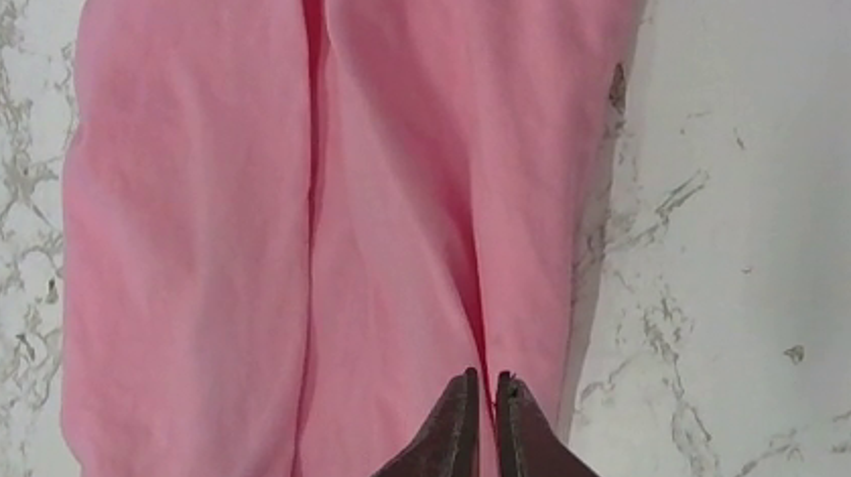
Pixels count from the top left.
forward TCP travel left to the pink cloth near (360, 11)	16 cm
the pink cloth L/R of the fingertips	Left
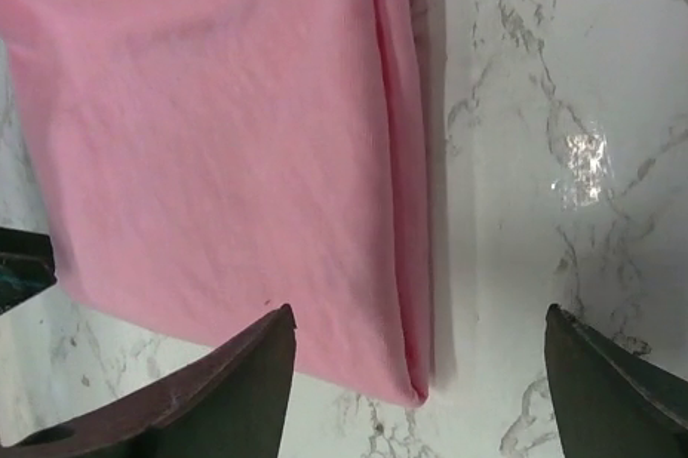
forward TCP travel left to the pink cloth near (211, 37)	9 cm
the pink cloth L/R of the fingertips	Left
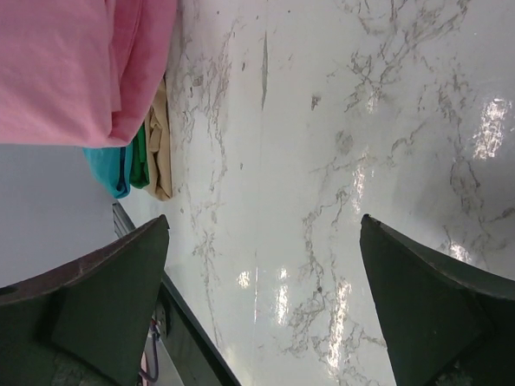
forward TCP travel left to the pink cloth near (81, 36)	17 cm
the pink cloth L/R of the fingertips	Left
